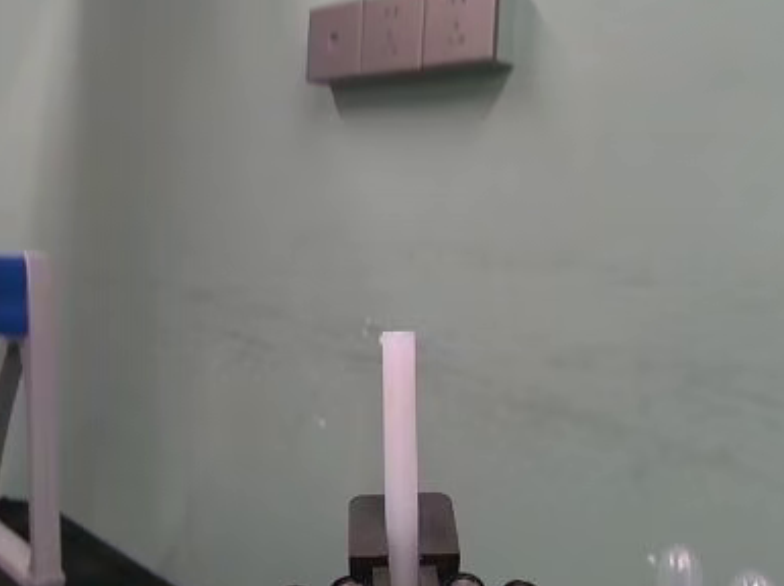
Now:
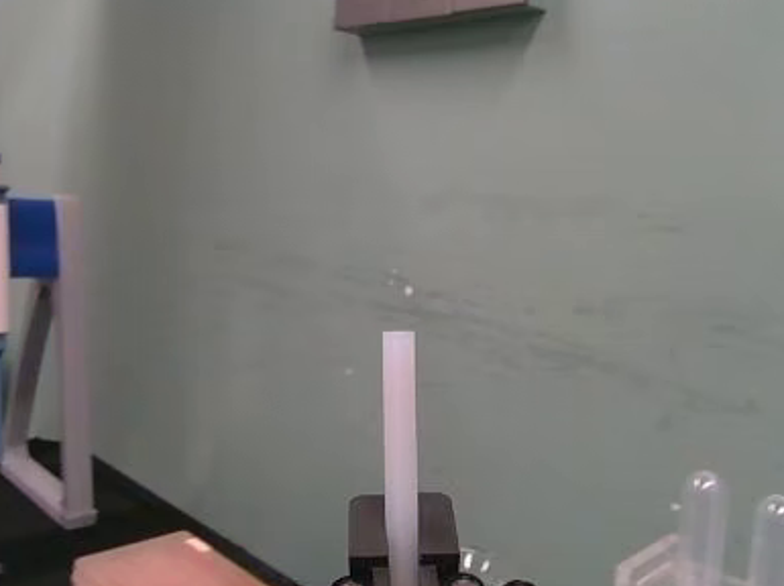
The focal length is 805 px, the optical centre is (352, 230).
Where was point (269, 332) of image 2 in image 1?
[242, 383]
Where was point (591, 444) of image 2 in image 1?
[566, 496]
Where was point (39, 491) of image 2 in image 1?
[6, 556]
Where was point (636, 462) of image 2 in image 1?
[611, 515]
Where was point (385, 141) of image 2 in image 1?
[357, 192]
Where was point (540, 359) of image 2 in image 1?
[514, 410]
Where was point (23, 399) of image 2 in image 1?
out of view
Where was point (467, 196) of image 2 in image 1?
[439, 247]
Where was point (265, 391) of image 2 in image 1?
[238, 443]
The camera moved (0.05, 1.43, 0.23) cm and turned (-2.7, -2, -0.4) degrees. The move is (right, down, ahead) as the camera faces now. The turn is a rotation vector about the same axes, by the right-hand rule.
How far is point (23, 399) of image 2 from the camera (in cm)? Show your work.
Match in image 1: out of view, so can't triangulate
Depth ≈ 76.3 cm
